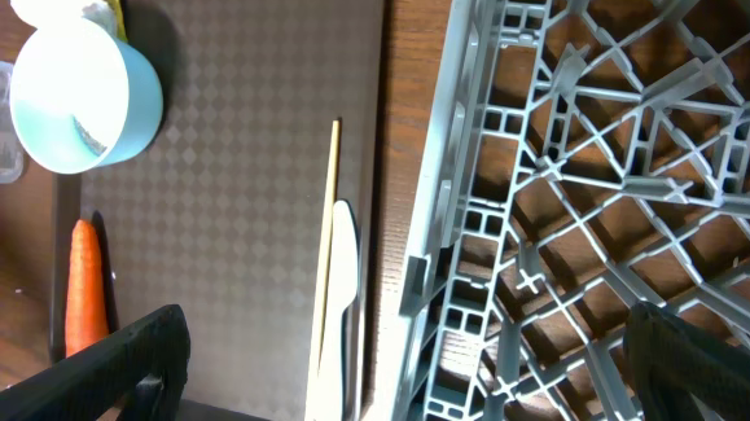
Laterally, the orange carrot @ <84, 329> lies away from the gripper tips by 277 mm left.
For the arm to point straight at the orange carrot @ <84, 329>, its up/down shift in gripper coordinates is 187 mm down.
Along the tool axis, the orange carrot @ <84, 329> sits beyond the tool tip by 196 mm.
